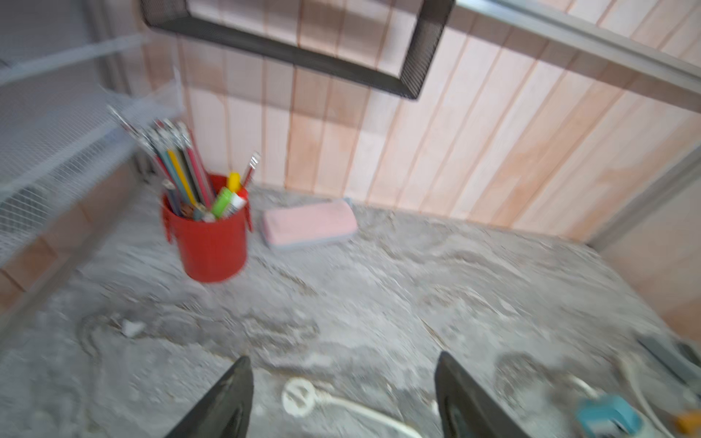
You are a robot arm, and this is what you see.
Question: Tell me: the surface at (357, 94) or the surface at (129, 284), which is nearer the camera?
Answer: I'd say the surface at (129, 284).

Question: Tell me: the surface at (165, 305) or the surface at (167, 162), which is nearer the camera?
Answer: I'd say the surface at (167, 162).

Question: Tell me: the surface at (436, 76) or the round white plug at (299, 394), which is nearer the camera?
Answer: I'd say the round white plug at (299, 394).

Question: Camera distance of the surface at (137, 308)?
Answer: Maybe 30.5 cm.

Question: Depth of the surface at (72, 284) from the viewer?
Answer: Approximately 30.8 cm.

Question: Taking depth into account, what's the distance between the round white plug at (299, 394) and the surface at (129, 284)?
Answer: About 26.0 cm.

